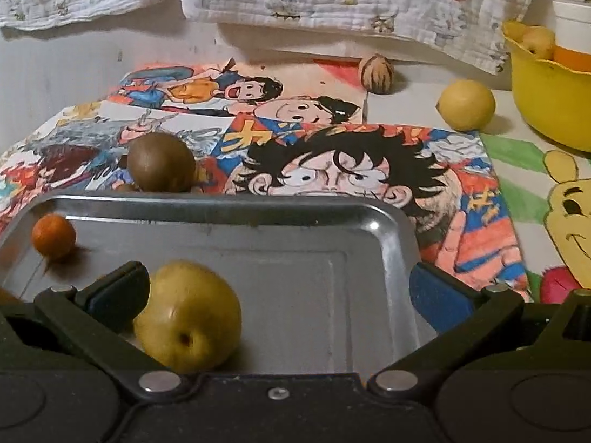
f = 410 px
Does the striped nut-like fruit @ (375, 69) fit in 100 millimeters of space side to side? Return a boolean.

true

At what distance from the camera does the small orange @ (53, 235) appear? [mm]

254

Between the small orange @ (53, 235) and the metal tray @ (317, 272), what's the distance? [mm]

186

